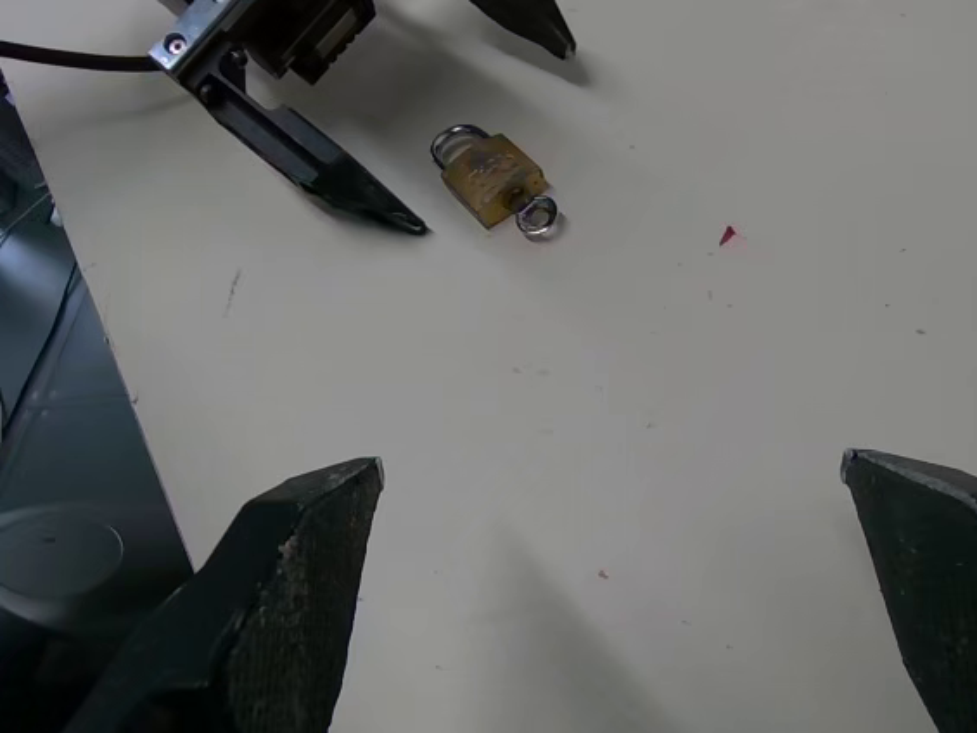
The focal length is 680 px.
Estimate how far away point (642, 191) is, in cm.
19.9
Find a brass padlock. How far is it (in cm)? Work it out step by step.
Location: (490, 173)
Edges: (468, 209), (524, 152)
Size in pixels = √((524 - 468)² + (209 - 152)²) = 80 px
Physical size ≈ 2.4 cm
Distance = focal length × physical size / size in pixels = 680 × 2.4 / 80 = 20.4 cm
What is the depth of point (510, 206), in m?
0.203
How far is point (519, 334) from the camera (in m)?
0.185
